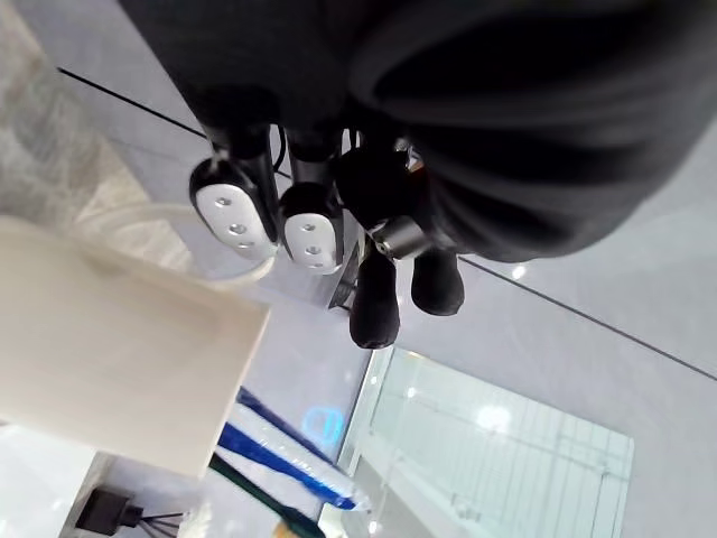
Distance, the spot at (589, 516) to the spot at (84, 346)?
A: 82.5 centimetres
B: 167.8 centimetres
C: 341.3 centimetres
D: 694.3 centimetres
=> A: 82.5 centimetres
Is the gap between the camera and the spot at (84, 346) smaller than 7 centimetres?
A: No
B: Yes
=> A: No
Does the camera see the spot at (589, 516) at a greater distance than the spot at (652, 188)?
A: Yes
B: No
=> A: Yes
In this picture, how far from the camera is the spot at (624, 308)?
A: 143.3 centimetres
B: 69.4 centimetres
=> B: 69.4 centimetres
